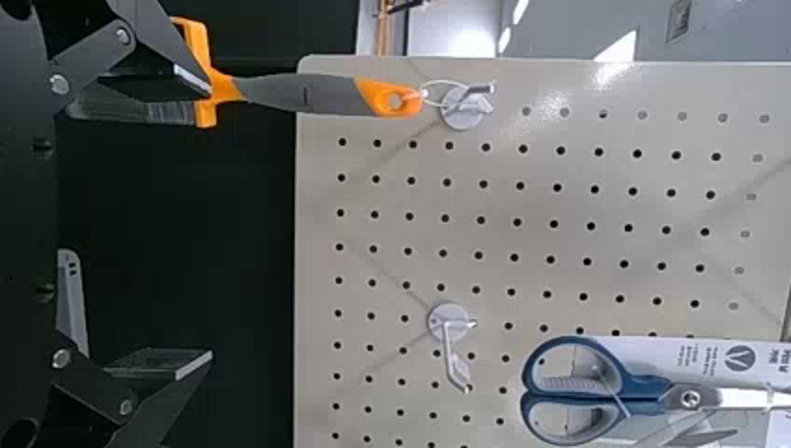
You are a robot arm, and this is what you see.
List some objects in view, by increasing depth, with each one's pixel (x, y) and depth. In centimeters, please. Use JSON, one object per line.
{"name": "white hook", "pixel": [465, 105], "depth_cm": 31.5}
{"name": "beige pegboard", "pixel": [594, 198], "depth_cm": 31.8}
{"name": "white hook", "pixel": [448, 323], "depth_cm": 33.5}

